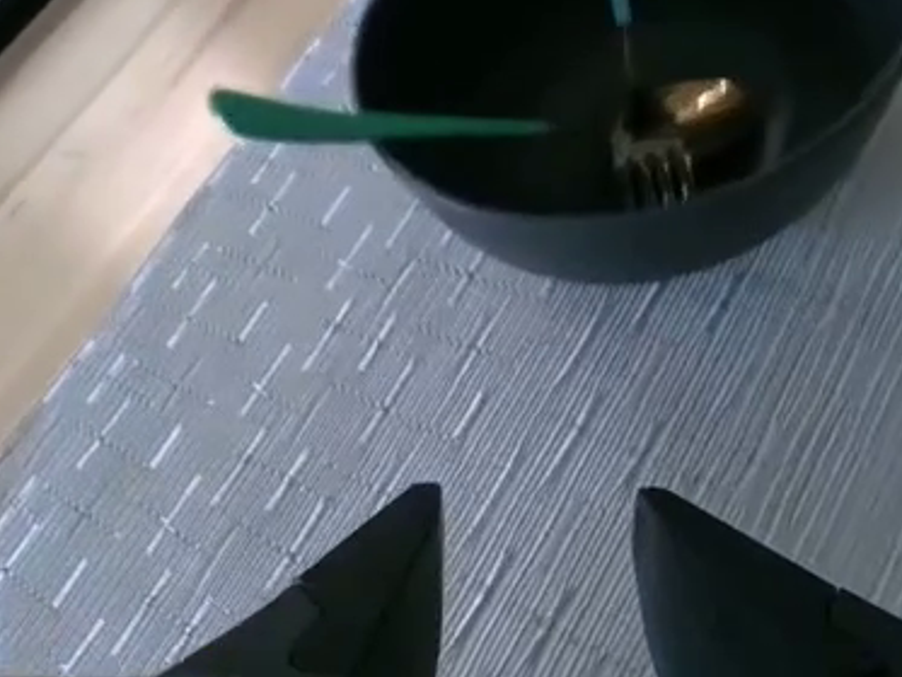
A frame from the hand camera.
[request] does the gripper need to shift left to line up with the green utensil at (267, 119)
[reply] Yes
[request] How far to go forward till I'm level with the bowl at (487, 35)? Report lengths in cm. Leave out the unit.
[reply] 18.0
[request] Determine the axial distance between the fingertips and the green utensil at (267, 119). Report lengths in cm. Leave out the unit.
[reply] 10.2
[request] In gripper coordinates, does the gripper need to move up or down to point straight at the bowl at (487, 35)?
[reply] up
